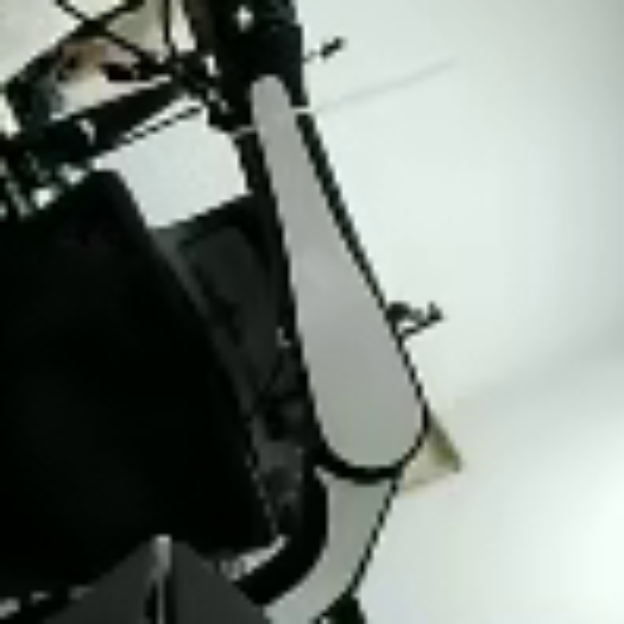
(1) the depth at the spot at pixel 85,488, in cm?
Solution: Maybe 178.2cm.
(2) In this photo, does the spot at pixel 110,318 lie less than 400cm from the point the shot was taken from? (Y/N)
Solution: Y
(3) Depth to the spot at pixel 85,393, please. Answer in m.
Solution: I'd say 1.775m.
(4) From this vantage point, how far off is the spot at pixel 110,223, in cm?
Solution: Roughly 176.5cm from the viewpoint.
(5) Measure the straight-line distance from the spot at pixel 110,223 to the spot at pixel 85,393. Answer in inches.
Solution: Best guess: 8.0in.
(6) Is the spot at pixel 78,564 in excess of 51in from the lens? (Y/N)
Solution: Y
